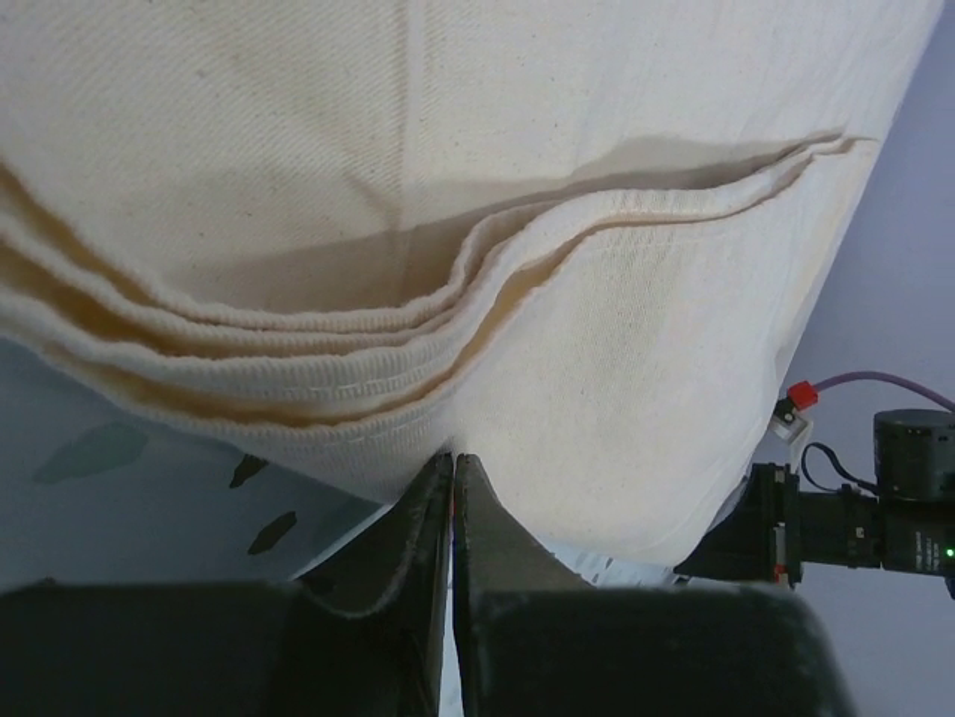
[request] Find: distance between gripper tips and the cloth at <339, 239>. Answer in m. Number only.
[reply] 0.070
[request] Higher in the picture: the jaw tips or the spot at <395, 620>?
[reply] the jaw tips
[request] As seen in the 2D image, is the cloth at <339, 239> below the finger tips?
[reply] no
